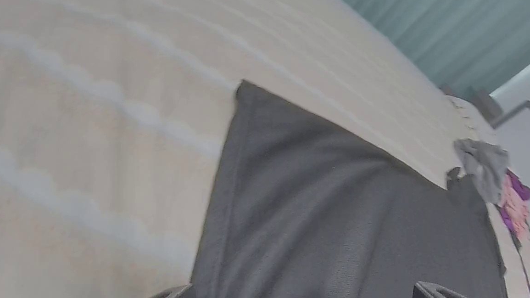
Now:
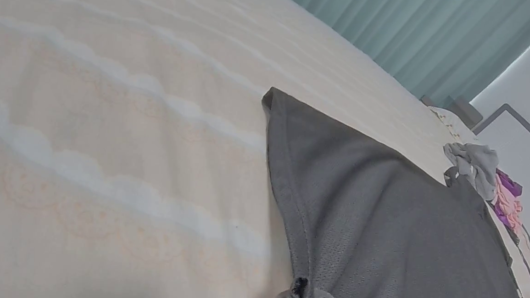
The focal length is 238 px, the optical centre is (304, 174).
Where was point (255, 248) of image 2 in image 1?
[186, 262]
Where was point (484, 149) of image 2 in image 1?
[496, 149]
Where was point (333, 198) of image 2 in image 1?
[286, 211]
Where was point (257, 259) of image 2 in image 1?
[187, 273]
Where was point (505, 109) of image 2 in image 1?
[527, 106]
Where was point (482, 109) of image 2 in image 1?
[503, 102]
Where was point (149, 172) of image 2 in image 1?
[96, 185]
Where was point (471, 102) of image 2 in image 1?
[492, 95]
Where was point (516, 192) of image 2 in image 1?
[525, 195]
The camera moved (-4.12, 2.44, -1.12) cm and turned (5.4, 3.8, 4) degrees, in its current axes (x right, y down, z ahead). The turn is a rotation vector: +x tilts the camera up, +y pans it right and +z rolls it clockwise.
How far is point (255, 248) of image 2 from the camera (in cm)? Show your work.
In image 1: (186, 262)
Lens distortion: too large to triangulate
Depth ≈ 11.6 cm
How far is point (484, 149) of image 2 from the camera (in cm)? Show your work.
In image 1: (496, 149)
Lens distortion: too large to triangulate
Depth ≈ 63.9 cm
